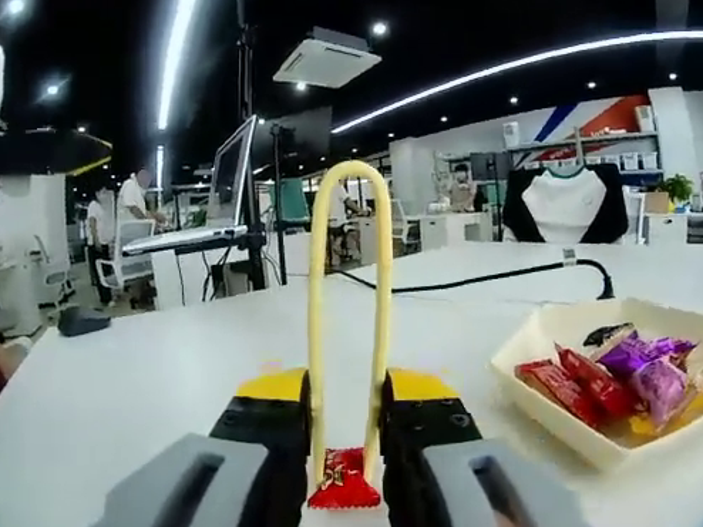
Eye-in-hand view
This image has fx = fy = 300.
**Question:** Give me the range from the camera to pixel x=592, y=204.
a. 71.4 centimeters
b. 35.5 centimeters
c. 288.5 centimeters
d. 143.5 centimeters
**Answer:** a

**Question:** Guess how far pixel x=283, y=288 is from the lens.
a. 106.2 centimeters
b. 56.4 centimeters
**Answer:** b

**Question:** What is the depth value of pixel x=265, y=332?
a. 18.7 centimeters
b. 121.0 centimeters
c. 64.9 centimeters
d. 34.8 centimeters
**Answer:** d

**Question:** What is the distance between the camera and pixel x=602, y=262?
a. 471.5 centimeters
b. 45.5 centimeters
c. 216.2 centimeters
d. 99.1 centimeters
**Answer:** b

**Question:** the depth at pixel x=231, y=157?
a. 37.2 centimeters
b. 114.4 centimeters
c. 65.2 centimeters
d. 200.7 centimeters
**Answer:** c

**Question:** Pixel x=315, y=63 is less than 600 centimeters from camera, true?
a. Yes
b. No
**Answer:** a

